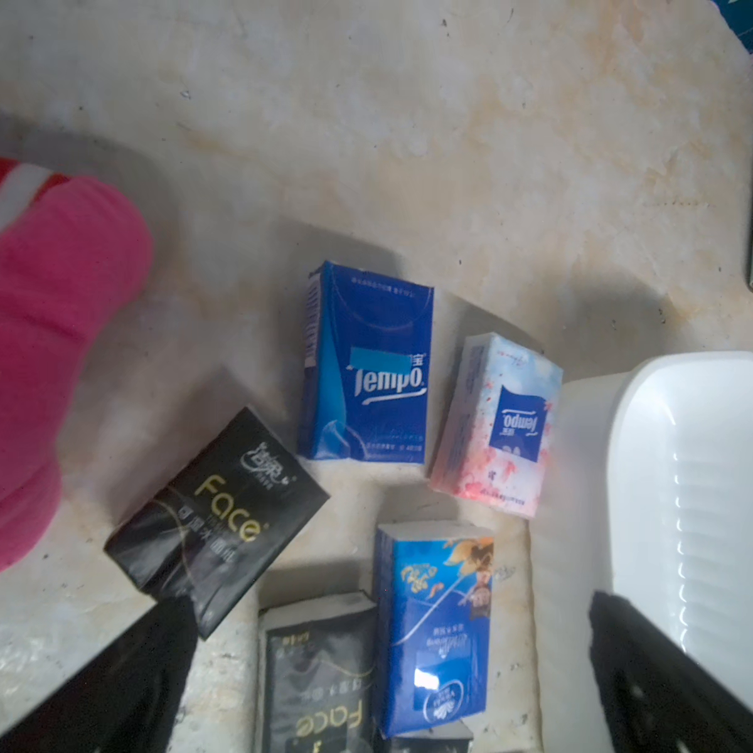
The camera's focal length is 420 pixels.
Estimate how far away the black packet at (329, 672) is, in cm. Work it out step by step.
Actual span ≈ 4.4 cm
Endpoints: (257, 670), (372, 674)
Span in pixels = √((372 - 257)² + (674 - 670)²) = 115 px
Depth = focal length × actual span / span in pixels = 420 × 4.4 / 115 = 16.1 cm
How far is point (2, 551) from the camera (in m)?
0.108
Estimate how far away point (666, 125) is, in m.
0.315
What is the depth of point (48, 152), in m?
0.148
